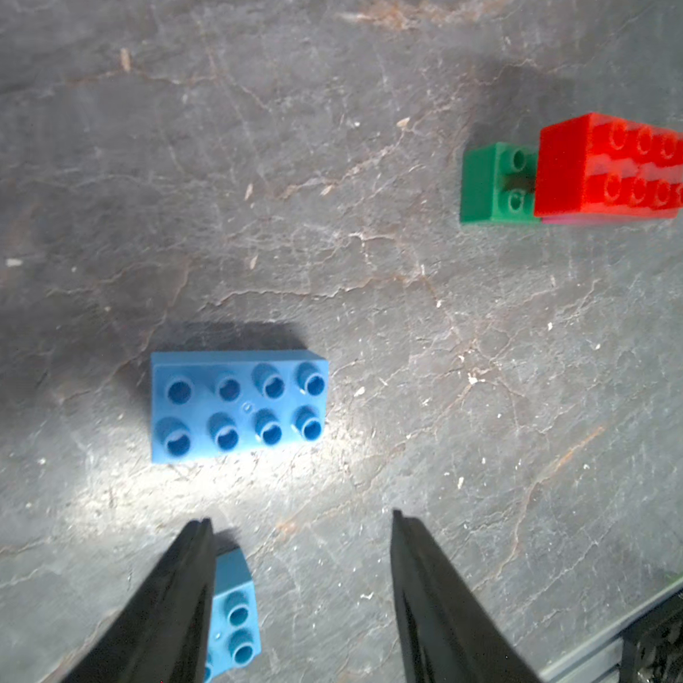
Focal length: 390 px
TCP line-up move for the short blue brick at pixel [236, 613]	left by 2.3 centimeters, down by 6.8 centimeters
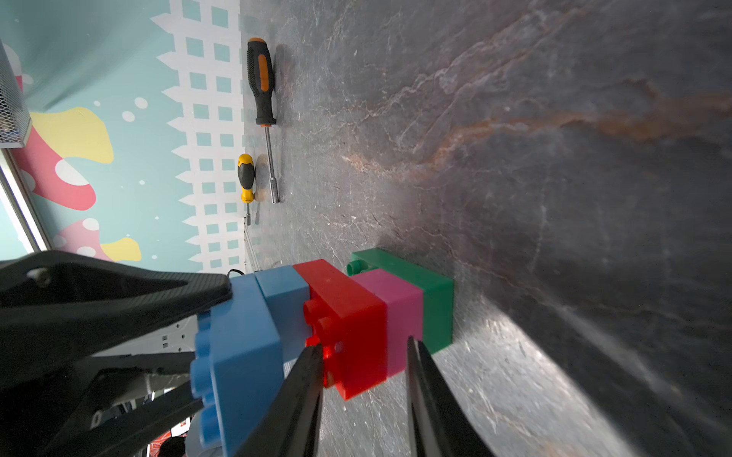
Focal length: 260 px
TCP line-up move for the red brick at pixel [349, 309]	left by 0.9 centimeters, up by 1.7 centimeters
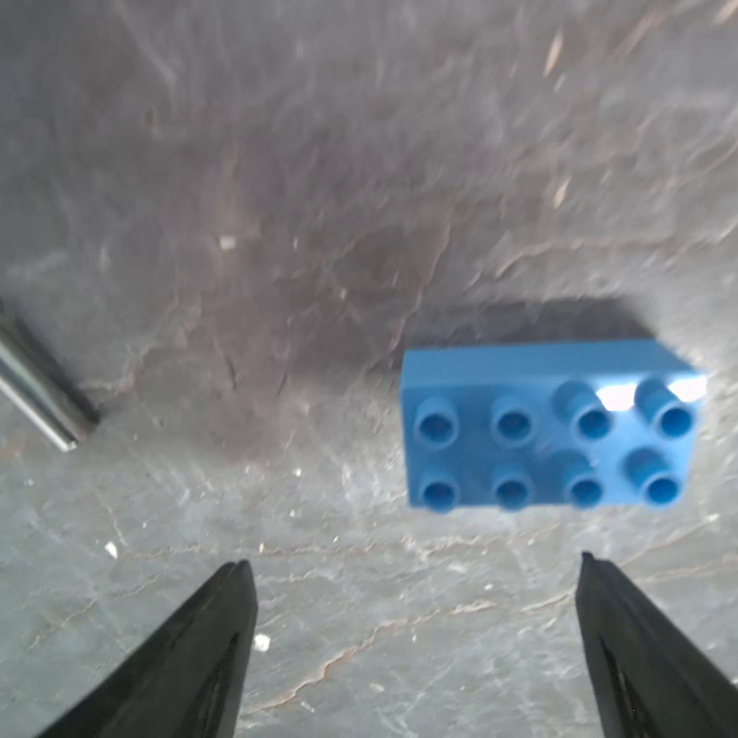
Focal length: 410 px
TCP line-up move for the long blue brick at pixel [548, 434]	right by 3.0 centimeters, up by 3.4 centimeters
